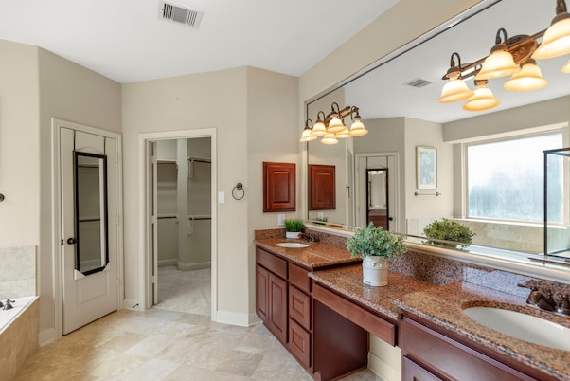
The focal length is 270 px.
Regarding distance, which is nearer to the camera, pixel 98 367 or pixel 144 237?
pixel 98 367

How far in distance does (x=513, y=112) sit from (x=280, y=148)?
2.16 m

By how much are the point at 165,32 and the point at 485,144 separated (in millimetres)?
2579

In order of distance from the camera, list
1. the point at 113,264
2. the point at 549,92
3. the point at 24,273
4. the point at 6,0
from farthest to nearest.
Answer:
1. the point at 113,264
2. the point at 24,273
3. the point at 6,0
4. the point at 549,92

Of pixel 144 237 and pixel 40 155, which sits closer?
pixel 40 155

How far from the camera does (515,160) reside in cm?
136

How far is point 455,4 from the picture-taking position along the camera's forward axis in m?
1.54

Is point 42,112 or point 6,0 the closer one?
point 6,0

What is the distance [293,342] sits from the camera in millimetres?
2205

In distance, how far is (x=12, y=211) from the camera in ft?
8.23

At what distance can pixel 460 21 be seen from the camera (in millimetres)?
1535

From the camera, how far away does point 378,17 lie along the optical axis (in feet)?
6.88

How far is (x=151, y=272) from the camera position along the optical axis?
343 centimetres

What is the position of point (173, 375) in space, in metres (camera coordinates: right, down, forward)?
(-0.85, 1.42, 2.11)

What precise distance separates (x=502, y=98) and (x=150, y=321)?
358 centimetres

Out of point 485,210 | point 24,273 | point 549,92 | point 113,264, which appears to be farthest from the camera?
point 113,264

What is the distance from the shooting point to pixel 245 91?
2965 millimetres

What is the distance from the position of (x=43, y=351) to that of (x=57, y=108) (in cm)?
225

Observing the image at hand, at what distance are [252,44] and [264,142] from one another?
97cm

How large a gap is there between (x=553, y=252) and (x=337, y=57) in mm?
2183

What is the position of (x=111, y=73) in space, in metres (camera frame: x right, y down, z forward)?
(-1.97, -1.33, 3.16)

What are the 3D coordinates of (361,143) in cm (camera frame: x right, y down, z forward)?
(65, -40, 230)

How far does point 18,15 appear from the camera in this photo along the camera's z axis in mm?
2171
